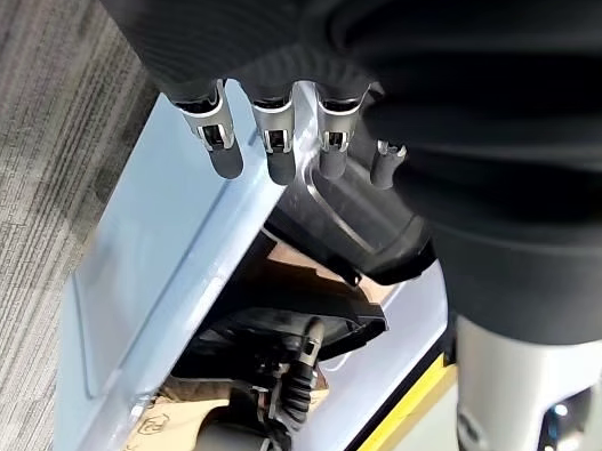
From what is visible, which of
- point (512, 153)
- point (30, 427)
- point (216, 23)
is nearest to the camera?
point (512, 153)

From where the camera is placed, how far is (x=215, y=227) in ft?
0.66

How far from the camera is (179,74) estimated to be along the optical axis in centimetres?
8.9

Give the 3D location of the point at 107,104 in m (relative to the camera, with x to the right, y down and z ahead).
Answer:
(-0.284, -0.177, 0.543)

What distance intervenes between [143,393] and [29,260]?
527 mm

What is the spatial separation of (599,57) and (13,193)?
26.71 inches

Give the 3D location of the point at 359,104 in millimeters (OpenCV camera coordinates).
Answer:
(22, -46, 140)

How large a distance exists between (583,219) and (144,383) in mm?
234

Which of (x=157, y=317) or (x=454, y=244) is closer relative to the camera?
(x=454, y=244)

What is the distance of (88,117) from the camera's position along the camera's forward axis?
1.762 ft

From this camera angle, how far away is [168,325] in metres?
0.21

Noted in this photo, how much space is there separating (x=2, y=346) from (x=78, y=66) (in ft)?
1.72

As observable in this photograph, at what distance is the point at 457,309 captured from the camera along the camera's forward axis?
6.7 centimetres

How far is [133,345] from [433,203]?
0.23m

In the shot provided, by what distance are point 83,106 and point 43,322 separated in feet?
1.37

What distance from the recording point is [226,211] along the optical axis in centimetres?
20.0

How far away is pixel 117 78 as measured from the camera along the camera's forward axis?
1.744 feet

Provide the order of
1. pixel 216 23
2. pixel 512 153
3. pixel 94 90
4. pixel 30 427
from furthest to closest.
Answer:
1. pixel 30 427
2. pixel 94 90
3. pixel 216 23
4. pixel 512 153

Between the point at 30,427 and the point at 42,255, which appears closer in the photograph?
the point at 42,255

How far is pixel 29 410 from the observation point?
74.7 centimetres

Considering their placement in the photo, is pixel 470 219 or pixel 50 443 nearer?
pixel 470 219

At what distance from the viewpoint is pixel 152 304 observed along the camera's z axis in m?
0.23

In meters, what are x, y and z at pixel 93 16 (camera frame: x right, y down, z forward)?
(-0.271, -0.271, 0.488)
